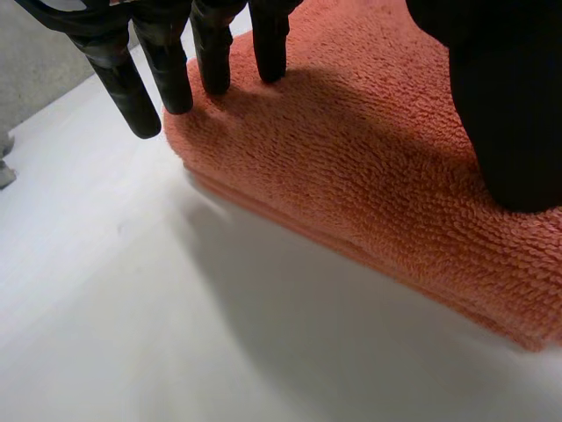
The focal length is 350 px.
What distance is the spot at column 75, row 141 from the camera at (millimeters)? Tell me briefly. The camera is 369 mm from the spot at column 75, row 141.
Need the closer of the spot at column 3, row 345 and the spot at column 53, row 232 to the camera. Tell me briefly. Looks like the spot at column 3, row 345.
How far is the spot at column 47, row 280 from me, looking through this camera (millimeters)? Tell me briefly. Looks like 217 mm.
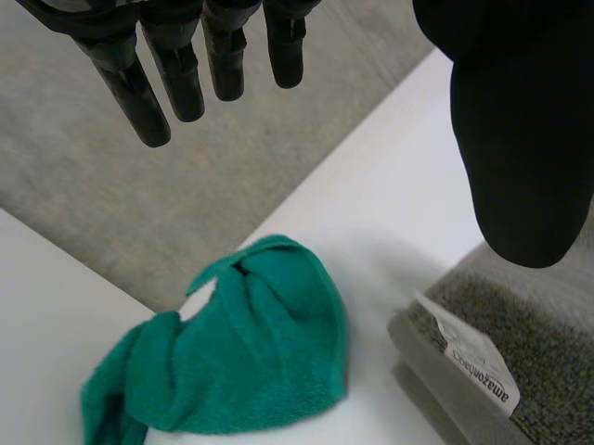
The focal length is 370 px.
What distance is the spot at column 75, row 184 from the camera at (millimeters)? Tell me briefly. The camera is 555 mm from the spot at column 75, row 184.
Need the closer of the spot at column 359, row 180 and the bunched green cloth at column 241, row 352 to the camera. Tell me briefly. Looks like the bunched green cloth at column 241, row 352.
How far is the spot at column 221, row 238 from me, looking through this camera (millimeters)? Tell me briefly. Looks like 630 mm.
